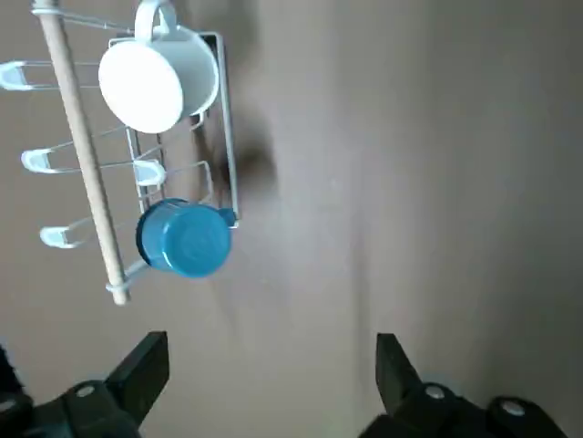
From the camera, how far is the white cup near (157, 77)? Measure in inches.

9.9in.

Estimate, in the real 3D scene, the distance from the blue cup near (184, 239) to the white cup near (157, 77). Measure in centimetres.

12.6cm.

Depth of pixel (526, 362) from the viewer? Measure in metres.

0.469m.

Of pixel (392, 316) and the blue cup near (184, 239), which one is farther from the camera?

Pixel (392, 316).

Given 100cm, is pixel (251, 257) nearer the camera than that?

Yes.

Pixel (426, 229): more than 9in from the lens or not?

Yes.

